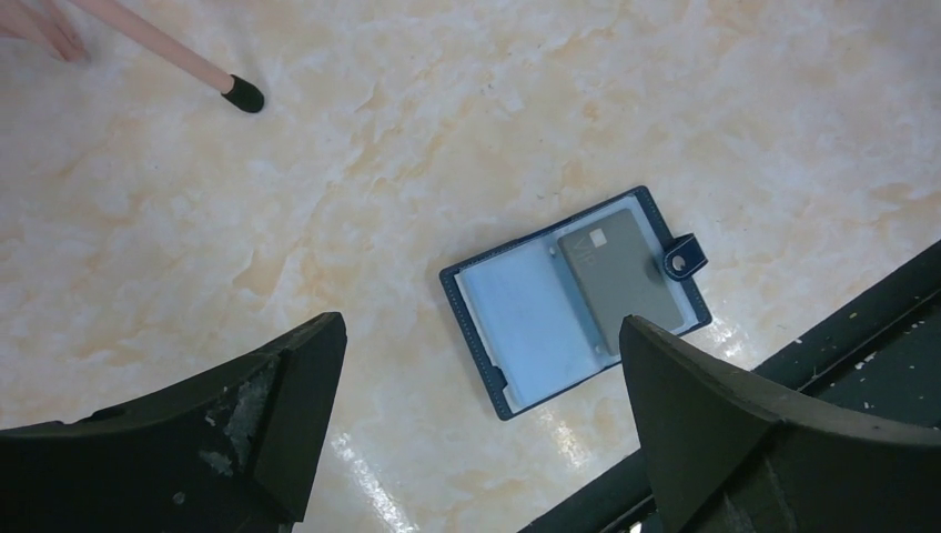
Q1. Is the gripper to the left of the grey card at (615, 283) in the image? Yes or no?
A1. yes

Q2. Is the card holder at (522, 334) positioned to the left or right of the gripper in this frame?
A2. right

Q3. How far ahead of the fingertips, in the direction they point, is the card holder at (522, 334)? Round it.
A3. 8 cm

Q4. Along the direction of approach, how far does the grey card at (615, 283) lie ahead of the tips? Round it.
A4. 11 cm

